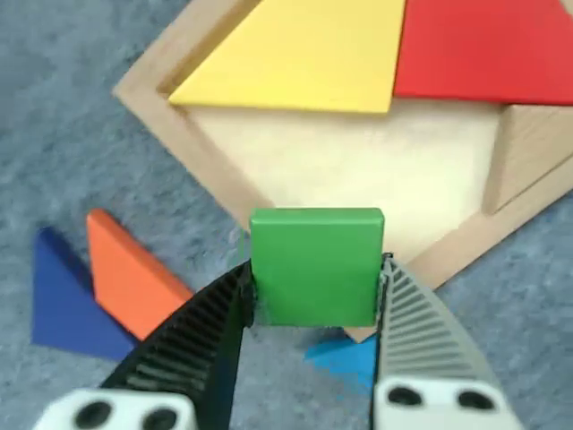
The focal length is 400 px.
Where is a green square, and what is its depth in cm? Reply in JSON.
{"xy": [315, 257], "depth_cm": 11.4}
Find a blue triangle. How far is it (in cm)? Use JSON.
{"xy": [70, 322], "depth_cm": 15.0}
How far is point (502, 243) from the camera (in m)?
0.137
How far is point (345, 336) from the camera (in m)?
0.153
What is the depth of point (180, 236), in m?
0.145
